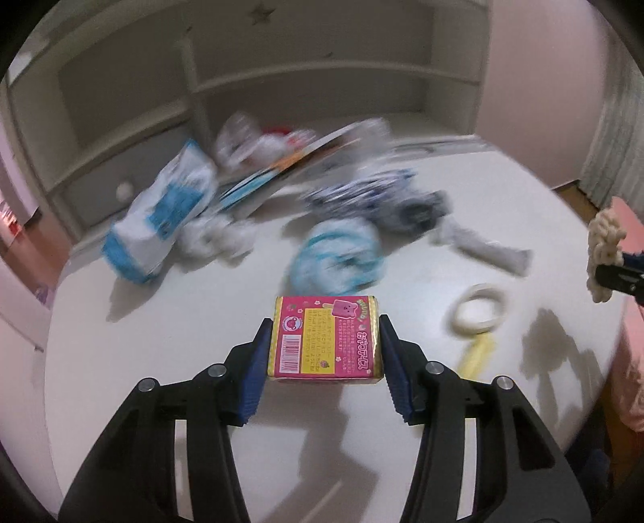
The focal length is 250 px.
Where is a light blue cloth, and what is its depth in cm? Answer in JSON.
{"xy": [338, 260], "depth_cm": 16.9}
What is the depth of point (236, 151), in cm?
25.2
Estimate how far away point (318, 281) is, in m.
0.156
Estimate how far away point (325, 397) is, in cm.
13.7
